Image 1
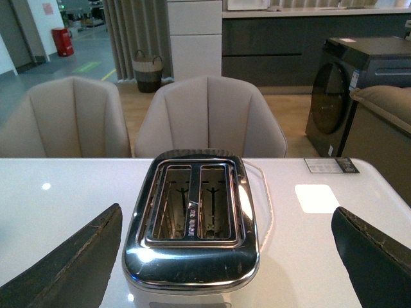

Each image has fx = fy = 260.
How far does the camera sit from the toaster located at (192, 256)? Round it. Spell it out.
twenty-seven centimetres
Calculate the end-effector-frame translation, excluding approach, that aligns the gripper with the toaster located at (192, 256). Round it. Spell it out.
left by two centimetres; down by sixteen centimetres
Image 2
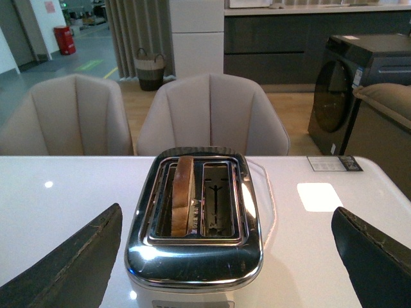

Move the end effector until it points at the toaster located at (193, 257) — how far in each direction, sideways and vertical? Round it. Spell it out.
left by two centimetres; down by fifteen centimetres
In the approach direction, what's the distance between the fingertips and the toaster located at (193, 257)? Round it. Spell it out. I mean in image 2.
ten centimetres
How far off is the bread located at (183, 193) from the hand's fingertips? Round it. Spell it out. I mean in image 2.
twenty centimetres
